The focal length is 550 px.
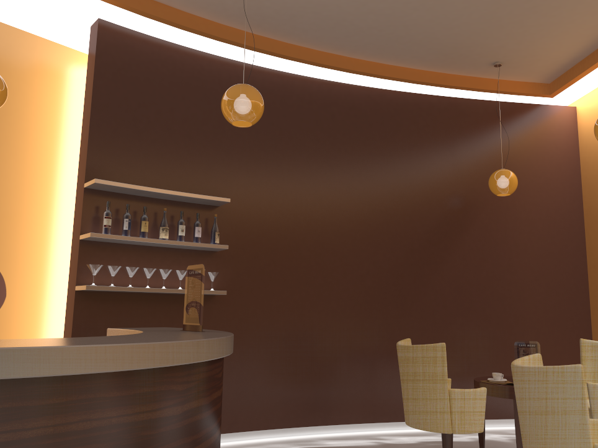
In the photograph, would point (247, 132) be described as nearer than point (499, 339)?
Yes

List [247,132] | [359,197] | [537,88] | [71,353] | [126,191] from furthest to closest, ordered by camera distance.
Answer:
[537,88] > [359,197] > [247,132] > [126,191] > [71,353]

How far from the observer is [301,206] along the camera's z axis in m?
5.82

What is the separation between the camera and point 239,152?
18.3 ft

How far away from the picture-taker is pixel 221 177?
5.46 metres

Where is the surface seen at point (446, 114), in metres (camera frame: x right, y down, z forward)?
(1.75, -1.30, 6.50)

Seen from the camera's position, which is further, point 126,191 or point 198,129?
point 198,129

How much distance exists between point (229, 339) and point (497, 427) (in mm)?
4467

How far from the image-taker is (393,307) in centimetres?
598

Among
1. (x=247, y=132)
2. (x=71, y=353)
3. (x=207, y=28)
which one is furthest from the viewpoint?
(x=247, y=132)

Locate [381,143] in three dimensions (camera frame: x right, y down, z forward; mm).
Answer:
(936, -918, 6243)

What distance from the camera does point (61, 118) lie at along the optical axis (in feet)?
17.6

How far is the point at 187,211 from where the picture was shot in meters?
5.23

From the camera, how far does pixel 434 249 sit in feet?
20.3

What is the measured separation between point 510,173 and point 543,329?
6.25 feet

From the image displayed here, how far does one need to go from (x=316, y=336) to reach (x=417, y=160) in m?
2.33

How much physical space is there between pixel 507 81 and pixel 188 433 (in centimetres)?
568

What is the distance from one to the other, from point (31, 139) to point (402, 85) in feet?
13.2

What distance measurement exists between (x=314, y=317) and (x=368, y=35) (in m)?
2.93

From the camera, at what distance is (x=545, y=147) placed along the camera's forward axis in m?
6.63

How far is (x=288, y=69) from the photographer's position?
20.0 ft

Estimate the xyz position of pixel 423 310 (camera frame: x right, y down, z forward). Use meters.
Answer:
(1.37, 0.95, 6.06)

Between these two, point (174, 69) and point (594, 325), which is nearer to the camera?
point (174, 69)
